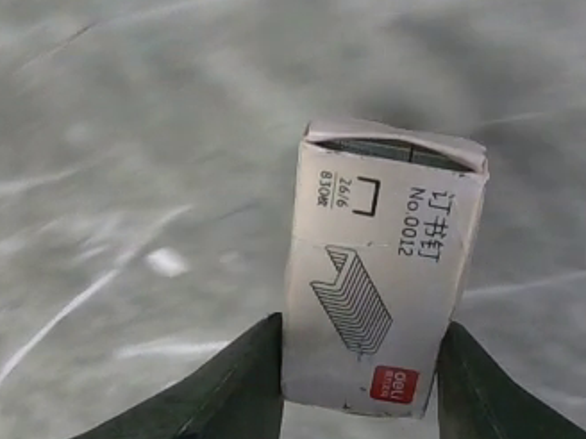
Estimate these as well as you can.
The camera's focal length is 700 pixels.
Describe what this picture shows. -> A small, pale box of deli 26/6 staples is held between dark gripper fingers above a grey, marbled surface with white streaks.
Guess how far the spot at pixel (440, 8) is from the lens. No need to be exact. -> About 132 mm
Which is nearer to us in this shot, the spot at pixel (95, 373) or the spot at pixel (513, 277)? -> The spot at pixel (513, 277)
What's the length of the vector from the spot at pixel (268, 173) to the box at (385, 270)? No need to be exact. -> About 41 mm
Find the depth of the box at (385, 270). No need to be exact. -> About 124 mm
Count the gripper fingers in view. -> Two.
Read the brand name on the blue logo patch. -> The patch is red; it reads "deli".
